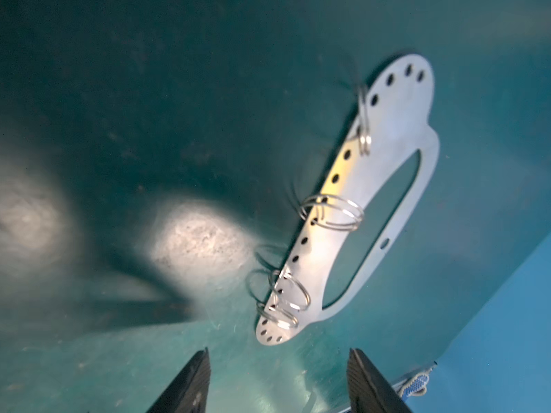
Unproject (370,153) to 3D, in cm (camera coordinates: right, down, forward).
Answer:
(4.3, -2.2, 10.7)

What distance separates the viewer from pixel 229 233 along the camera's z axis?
9.0cm

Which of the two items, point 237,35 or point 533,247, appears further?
point 533,247

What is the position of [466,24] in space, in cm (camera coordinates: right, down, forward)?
(7.8, -6.8, 10.2)

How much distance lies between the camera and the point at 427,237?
17.9 cm

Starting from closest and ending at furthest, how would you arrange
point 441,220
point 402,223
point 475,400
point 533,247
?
point 402,223 < point 441,220 < point 533,247 < point 475,400

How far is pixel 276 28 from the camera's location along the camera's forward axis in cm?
6.9

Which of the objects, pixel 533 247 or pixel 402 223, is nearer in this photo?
pixel 402 223

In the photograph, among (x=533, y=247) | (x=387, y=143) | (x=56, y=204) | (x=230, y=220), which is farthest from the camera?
(x=533, y=247)

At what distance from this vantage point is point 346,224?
12.2cm

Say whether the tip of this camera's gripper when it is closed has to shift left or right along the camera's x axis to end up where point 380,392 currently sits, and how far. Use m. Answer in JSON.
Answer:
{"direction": "right", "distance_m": 0.032}

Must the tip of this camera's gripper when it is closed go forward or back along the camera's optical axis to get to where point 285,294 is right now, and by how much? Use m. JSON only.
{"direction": "forward", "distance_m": 0.035}

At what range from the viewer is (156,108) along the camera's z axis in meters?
0.063

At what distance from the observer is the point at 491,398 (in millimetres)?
451

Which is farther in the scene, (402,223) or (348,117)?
(402,223)

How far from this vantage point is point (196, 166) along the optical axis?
7.4cm

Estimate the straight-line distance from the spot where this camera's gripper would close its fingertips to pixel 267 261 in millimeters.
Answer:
41

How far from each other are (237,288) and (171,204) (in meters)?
0.050

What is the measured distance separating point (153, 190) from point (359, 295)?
0.155 meters

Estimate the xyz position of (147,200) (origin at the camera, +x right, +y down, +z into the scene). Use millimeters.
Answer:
(-39, -1, 71)

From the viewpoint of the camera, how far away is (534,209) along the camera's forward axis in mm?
289

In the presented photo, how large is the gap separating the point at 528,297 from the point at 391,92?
0.605 m

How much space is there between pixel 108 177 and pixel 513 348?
70.6 cm

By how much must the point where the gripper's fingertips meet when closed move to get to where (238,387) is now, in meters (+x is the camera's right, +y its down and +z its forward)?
(-0.024, 0.054, 0.058)

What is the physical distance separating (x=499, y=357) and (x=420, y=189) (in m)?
0.578

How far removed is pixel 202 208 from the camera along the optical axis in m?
0.081

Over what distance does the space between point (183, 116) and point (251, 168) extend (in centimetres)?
2.6
